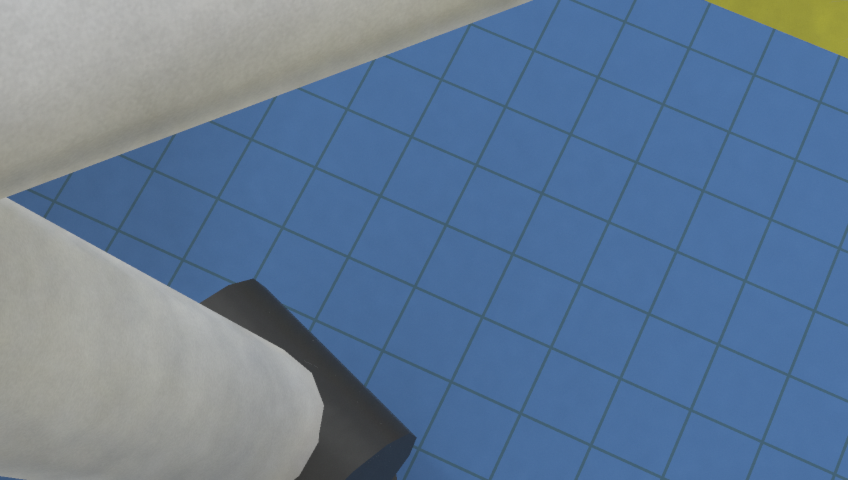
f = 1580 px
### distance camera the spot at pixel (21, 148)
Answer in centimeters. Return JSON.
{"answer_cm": 21.6}

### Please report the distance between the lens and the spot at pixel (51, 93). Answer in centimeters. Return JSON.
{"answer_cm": 21.3}

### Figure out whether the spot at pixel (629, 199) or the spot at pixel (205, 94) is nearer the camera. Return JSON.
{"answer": "spot at pixel (205, 94)"}

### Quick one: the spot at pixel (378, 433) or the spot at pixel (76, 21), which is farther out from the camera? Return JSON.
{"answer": "spot at pixel (378, 433)"}

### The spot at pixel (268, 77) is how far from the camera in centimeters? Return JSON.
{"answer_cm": 24.4}

